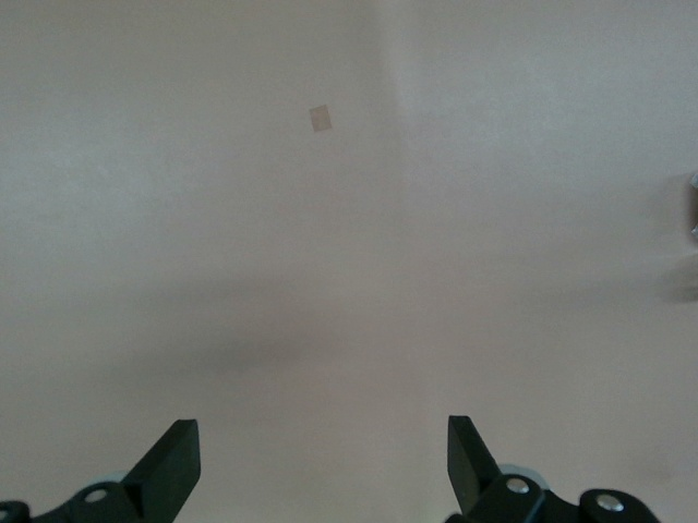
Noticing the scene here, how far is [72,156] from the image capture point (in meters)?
0.55

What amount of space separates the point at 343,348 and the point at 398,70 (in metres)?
0.37

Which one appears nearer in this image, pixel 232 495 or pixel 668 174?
pixel 668 174

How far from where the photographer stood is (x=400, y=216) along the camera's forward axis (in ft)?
1.83

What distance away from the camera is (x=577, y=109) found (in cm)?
52.9

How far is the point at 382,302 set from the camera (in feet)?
1.90

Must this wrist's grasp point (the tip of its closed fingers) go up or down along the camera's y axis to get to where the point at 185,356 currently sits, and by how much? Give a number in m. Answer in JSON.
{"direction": "down", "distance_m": 0.066}

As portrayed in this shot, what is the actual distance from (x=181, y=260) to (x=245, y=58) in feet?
0.90

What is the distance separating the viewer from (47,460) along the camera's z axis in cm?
63.0

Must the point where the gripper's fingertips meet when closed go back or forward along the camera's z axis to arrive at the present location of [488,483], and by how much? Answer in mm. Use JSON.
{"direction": "back", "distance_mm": 48}

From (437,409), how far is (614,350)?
0.26 meters

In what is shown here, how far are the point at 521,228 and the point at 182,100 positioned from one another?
46.9cm

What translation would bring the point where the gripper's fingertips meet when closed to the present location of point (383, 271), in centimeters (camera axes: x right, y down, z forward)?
(5.2, -5.5, 40.7)

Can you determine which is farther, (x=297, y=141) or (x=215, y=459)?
(x=215, y=459)

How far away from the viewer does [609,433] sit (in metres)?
0.61

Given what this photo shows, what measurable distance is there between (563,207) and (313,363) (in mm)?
397

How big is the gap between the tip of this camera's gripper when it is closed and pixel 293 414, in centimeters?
47.8

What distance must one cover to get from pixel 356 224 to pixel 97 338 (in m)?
0.40

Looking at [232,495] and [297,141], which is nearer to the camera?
[297,141]

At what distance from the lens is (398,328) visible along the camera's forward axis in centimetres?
58.5

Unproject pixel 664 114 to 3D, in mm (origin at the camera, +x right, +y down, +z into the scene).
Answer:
(393, -191, 528)

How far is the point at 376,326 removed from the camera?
0.58m

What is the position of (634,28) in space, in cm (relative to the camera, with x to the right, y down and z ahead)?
(34.3, -28.9, 51.0)

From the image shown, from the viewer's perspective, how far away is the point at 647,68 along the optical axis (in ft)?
1.70

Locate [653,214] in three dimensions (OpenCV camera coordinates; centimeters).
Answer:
(39.7, -6.9, 55.1)

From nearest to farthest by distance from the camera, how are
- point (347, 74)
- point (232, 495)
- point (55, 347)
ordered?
point (347, 74)
point (55, 347)
point (232, 495)

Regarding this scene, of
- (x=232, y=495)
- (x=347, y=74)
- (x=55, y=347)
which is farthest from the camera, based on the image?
(x=232, y=495)
